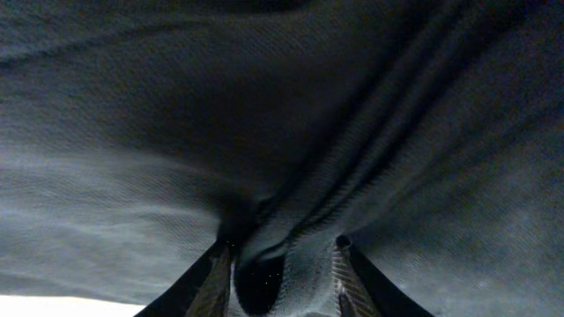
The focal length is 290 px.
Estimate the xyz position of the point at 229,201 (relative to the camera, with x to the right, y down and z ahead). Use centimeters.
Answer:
(-1.5, 1.3, 8.4)

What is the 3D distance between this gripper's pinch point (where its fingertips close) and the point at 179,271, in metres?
0.04

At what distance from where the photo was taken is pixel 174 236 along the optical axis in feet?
0.30

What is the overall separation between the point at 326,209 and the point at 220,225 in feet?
0.11

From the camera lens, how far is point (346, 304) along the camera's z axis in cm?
8.0

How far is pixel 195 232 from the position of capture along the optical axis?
0.09m

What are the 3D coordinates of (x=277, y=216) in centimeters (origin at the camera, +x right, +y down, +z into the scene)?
(-0.1, 1.8, 8.7)

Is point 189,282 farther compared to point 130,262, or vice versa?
point 130,262

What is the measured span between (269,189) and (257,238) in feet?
0.06

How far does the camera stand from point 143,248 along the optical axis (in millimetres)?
94

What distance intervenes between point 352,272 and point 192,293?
38 millimetres

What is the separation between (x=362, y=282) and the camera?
6.5 centimetres

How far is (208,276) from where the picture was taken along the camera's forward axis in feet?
0.23

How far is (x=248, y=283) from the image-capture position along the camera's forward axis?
103mm

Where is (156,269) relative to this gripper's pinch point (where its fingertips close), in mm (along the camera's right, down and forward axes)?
(-43, 5, 6)

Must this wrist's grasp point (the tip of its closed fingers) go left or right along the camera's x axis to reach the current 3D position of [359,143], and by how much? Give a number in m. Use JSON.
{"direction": "right", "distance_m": 0.021}

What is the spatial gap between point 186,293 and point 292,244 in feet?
0.13

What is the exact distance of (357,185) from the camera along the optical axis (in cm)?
8.1

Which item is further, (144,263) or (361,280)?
(144,263)

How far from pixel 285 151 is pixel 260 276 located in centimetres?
5.1

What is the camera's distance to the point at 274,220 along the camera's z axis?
0.286 feet

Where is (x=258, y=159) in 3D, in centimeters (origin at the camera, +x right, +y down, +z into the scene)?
(-0.6, 0.1, 7.8)

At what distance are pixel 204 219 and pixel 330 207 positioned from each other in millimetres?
39
